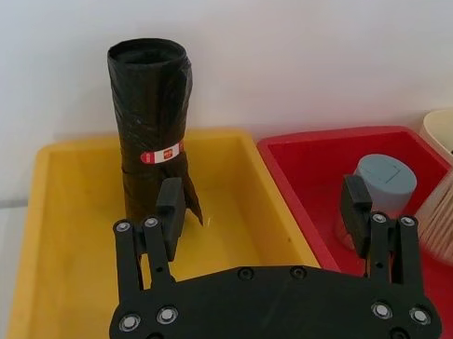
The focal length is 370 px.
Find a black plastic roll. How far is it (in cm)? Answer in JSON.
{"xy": [149, 68], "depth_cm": 23.0}
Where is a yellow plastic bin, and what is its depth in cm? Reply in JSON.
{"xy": [66, 289], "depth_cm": 28.1}
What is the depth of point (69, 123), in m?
0.317
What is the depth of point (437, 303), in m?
0.316
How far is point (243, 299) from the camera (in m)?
0.110
